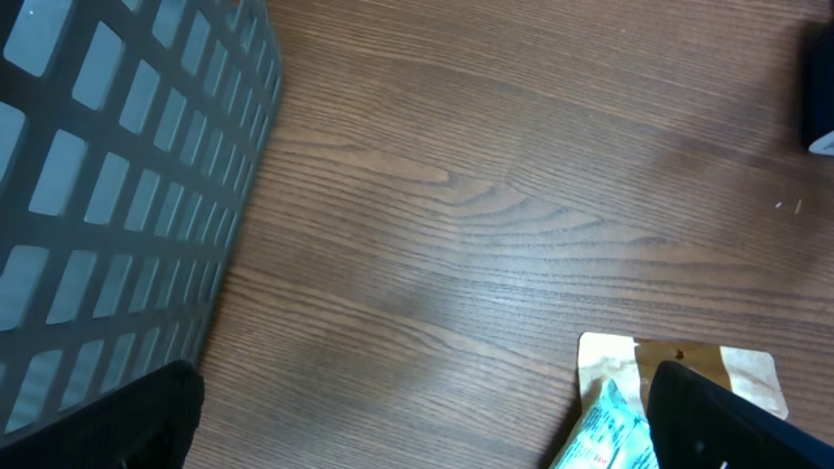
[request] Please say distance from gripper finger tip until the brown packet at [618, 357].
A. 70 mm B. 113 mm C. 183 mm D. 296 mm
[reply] D
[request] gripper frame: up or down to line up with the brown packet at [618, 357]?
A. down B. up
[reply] A
